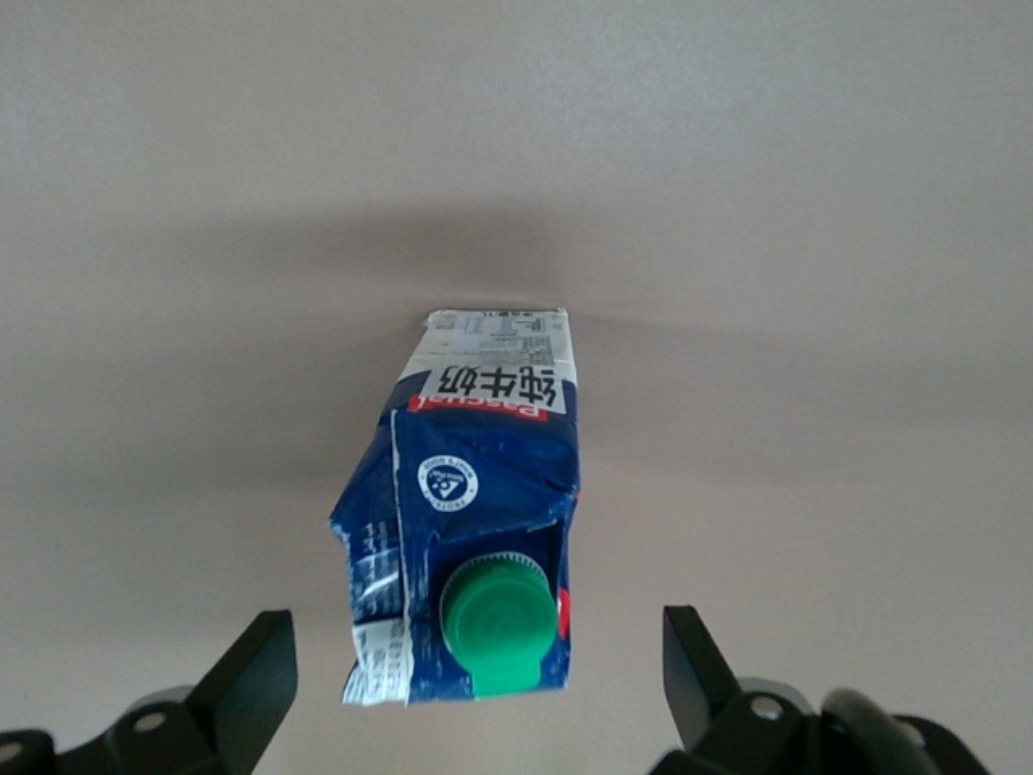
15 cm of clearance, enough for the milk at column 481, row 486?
yes
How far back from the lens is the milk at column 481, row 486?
Estimated at 17.5 cm.
